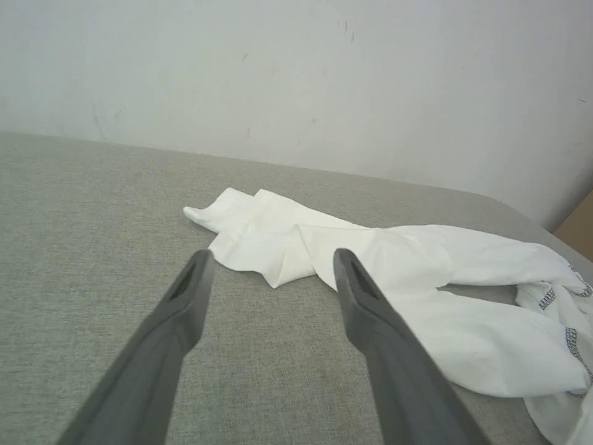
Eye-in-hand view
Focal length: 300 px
Q: Let me check the distance from the spot at (558,279) to the spot at (32,279).
1. 71.8 cm
2. 42.8 cm
A: 2
Q: What depth would a depth sensor at the camera report for the spot at (265,199)?
1. 30.1 cm
2. 53.1 cm
A: 1
Q: Report the depth value at the spot at (532,157).
1. 141.5 cm
2. 50.8 cm
3. 236.0 cm
4. 84.8 cm
A: 4
Q: Along the viewing direction, how far away is the spot at (32,279)?
1. 18.7 cm
2. 38.9 cm
3. 81.1 cm
A: 1
